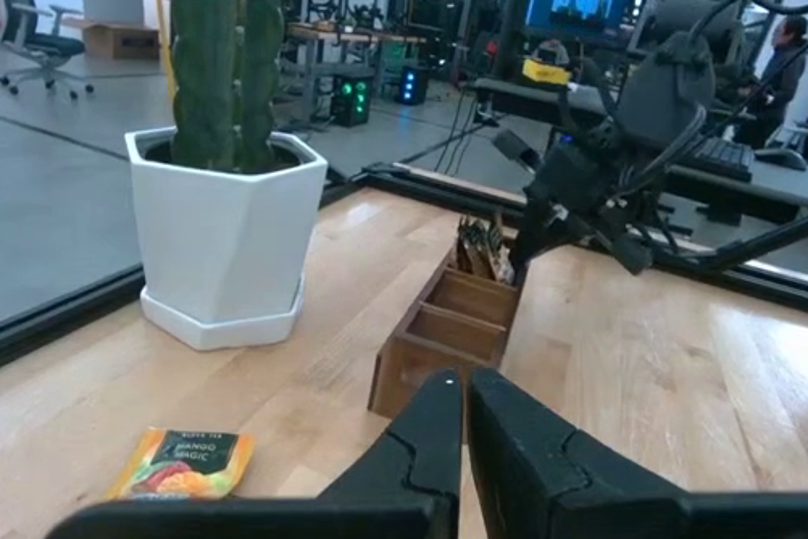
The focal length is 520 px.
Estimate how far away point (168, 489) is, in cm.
27.4
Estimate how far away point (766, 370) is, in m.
0.513
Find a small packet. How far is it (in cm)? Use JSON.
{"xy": [186, 463], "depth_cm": 28.9}
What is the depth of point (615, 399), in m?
0.428
